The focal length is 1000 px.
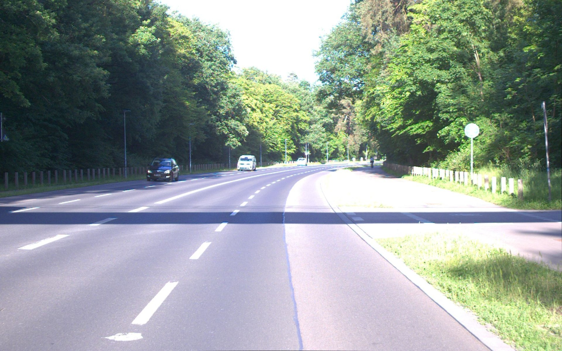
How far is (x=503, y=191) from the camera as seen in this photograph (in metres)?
37.2

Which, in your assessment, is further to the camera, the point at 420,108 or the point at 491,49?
the point at 420,108

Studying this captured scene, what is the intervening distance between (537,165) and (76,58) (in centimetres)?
2229

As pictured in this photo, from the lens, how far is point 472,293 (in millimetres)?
11094

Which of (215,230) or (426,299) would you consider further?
(215,230)

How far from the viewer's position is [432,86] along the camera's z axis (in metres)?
58.6

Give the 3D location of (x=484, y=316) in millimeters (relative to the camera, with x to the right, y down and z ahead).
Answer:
(2057, 1443, 10039)

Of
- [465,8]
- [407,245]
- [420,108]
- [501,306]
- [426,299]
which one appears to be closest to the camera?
[501,306]

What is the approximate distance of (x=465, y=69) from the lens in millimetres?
56305

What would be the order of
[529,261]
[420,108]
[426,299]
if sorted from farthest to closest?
[420,108] > [529,261] > [426,299]

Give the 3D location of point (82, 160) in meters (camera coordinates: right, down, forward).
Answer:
(-14.78, -0.86, 75.25)

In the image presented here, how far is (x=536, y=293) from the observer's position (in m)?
11.1

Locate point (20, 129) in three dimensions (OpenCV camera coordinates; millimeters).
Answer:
(-15510, -2516, 60248)

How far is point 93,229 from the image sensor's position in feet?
69.7

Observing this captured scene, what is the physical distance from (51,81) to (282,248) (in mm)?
40406

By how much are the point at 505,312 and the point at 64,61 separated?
4246 centimetres

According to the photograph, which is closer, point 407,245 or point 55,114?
point 407,245

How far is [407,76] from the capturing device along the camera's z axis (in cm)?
6308

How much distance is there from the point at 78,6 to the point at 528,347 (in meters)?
47.6

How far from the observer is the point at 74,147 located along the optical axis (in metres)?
67.8

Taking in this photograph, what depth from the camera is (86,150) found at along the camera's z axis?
75124 mm

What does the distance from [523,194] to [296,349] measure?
27.0m

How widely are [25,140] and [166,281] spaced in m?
49.4
